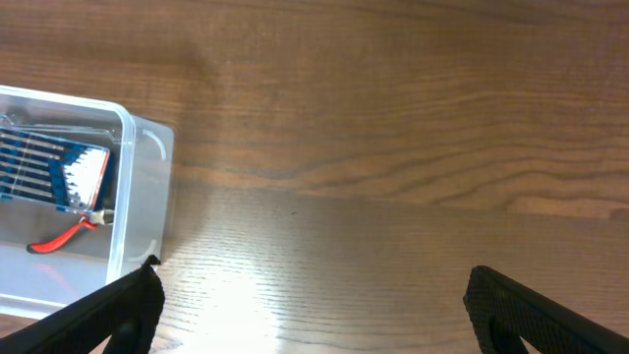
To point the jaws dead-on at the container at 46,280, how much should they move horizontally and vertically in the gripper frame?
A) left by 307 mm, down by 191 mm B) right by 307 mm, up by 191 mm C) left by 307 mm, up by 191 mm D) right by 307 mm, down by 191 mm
A) left by 307 mm, down by 191 mm

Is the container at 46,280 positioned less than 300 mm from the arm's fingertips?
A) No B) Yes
A) No

